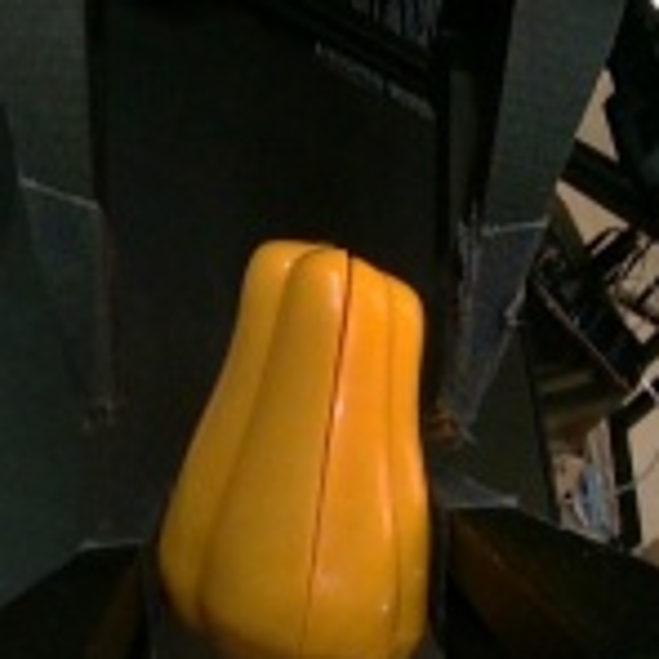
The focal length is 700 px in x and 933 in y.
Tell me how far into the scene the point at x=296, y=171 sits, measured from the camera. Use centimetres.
48.3
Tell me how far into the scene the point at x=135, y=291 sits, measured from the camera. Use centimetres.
37.9
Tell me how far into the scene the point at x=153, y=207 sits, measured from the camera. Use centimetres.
41.2
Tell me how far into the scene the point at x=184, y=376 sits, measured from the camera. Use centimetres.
36.9
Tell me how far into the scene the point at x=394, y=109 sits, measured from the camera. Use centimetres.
56.3
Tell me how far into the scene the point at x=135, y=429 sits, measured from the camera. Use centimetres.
34.1
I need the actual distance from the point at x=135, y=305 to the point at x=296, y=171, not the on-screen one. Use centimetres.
15.3
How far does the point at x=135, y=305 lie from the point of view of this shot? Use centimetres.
37.5
